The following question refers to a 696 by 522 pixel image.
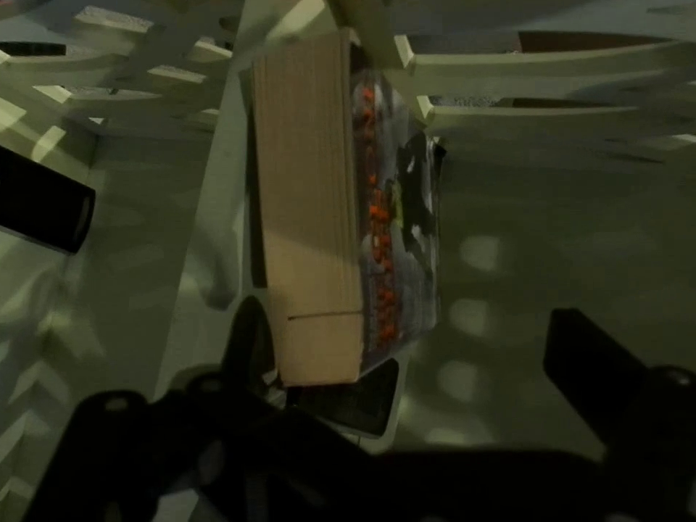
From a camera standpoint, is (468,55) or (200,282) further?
(468,55)

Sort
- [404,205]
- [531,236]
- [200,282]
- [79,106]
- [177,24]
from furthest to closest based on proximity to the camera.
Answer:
[79,106], [531,236], [177,24], [404,205], [200,282]

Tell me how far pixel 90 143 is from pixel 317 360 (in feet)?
1.373

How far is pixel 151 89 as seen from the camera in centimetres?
35.6

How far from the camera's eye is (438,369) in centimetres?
36.0

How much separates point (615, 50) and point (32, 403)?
0.508 metres

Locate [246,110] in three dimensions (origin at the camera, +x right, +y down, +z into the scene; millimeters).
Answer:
(-34, -50, 176)

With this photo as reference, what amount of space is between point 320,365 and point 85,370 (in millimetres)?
370

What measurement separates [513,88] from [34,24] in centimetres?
25.9

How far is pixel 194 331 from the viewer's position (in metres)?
0.169

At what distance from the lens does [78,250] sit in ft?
1.517

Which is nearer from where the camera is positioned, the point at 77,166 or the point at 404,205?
the point at 404,205

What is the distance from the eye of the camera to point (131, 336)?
0.440 metres

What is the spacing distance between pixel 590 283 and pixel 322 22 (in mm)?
231

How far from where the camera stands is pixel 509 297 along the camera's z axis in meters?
0.353

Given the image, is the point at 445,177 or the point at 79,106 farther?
the point at 79,106

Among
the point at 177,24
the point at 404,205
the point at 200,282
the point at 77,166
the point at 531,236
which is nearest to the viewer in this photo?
the point at 200,282

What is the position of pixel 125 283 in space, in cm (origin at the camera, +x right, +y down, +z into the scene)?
(-19.4, 2.0, 45.0)

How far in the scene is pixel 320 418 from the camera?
240 millimetres

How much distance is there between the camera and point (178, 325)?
6.42 inches

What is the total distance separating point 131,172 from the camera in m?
0.468

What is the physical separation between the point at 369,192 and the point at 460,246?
0.666ft

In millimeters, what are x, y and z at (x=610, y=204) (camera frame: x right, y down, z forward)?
(161, -35, 342)
